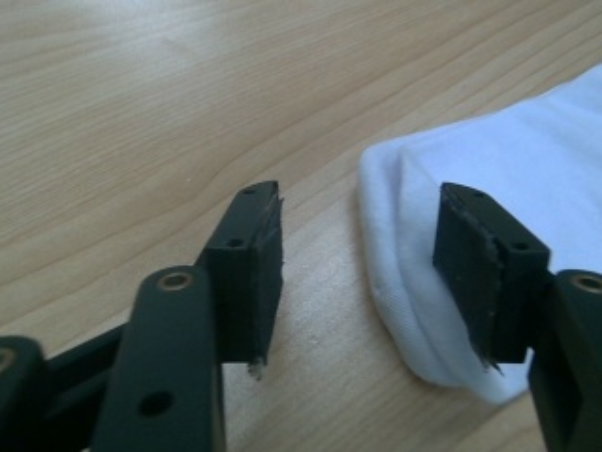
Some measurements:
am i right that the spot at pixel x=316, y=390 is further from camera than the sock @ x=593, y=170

No.

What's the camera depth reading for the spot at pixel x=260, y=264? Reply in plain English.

Close to 8.2 centimetres.

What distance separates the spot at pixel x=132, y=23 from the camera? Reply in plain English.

About 19.1 centimetres from the camera.

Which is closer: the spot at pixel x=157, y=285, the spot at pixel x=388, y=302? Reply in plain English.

The spot at pixel x=157, y=285 is closer.

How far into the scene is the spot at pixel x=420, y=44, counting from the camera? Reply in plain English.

Depth: 18.5 centimetres.

